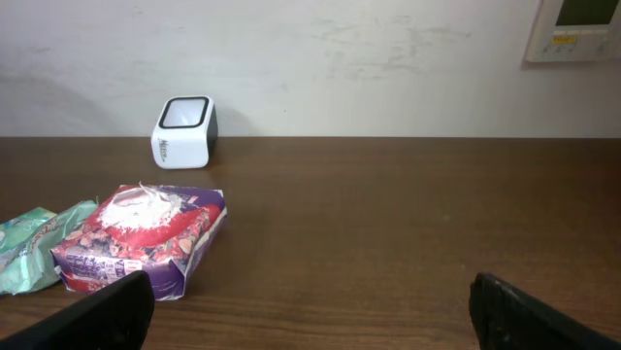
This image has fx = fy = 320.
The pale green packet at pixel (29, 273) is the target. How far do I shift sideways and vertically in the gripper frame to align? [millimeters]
253 millimeters to the left, then 128 millimeters down.
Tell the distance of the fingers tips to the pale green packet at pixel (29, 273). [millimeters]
319 millimeters.
